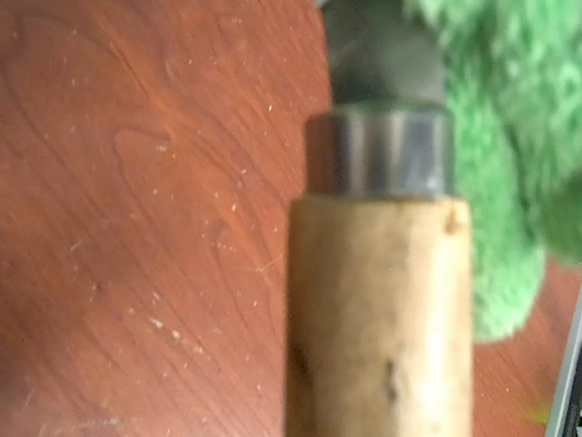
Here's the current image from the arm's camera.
<question>Is the surface at 138,414 or is the surface at 275,273 the farther one from the camera? Answer in a sentence.</question>
<answer>The surface at 275,273 is farther.</answer>
<question>What's the depth to the surface at 567,384? Answer in a sentence.</question>
<answer>I'd say 14.5 inches.</answer>
<question>What is the direct line distance between the surface at 128,399 and the surface at 567,384? Tell me briefly.</question>
<answer>About 15.0 inches, straight-line.</answer>
<question>depth of the surface at 79,341
Tell me briefly.</question>
<answer>Roughly 6.4 inches.</answer>
